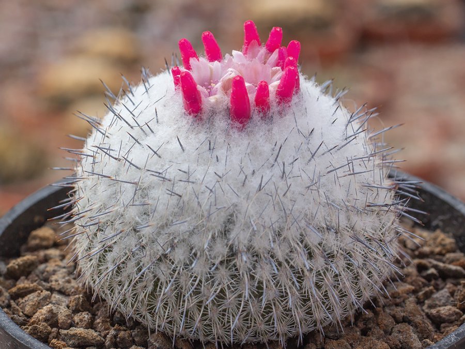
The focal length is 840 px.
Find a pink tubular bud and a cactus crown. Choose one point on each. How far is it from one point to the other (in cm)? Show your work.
Pink tubular bud: at (239, 102), depth ≈ 20.3 cm
Cactus crown: at (234, 199), depth ≈ 19.9 cm
Gap across the image ≈ 2.4 cm
Depth gap = 20.3 − 19.9 = 0.4 cm
Straight-line distance = √(gap across the image² + depth gap²) = √(2.4² + 0.4²) = 2.4 cm
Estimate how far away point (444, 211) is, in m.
0.274
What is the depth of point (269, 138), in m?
0.205
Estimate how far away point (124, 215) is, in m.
0.207
